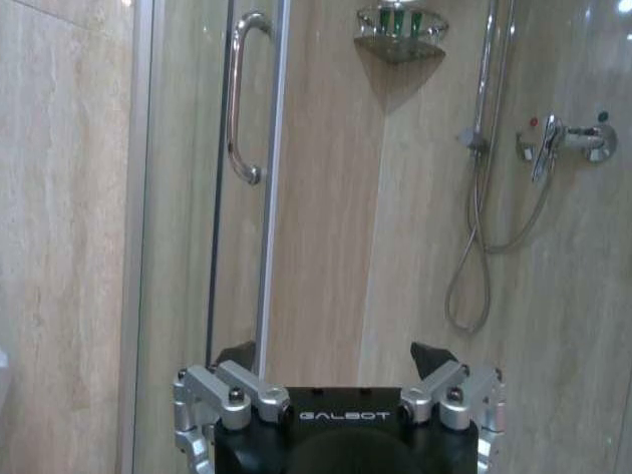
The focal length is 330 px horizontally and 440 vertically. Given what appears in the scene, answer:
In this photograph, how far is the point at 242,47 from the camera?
39.5 cm

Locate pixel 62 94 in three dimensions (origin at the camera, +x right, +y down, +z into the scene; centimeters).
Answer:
(-47.9, -20.2, 61.9)

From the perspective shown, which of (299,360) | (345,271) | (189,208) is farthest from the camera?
(345,271)

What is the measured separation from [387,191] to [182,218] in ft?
2.44

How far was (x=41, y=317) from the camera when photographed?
634 mm

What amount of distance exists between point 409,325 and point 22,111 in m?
1.09

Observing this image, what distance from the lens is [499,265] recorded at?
92.7 cm

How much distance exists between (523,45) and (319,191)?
2.138 feet

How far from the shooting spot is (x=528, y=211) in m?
0.88

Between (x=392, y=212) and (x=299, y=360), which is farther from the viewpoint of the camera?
(x=392, y=212)

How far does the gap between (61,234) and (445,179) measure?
1019 millimetres

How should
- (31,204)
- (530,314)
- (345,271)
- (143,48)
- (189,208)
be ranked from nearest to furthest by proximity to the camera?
1. (31,204)
2. (143,48)
3. (189,208)
4. (530,314)
5. (345,271)

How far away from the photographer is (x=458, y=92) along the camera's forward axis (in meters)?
1.04

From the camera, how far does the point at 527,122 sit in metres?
0.89

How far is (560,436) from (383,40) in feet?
3.26

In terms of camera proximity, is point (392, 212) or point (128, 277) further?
point (392, 212)

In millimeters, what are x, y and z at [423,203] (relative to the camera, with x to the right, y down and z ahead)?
(367, -85, 1112)

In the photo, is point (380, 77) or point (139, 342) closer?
point (139, 342)

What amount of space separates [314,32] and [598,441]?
3.558 feet

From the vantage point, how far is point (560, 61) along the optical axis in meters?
0.84

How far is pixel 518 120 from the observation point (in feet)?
2.96

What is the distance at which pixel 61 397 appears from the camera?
66.8 centimetres

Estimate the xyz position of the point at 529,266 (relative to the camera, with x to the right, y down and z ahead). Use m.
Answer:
(0.573, 0.058, 0.871)
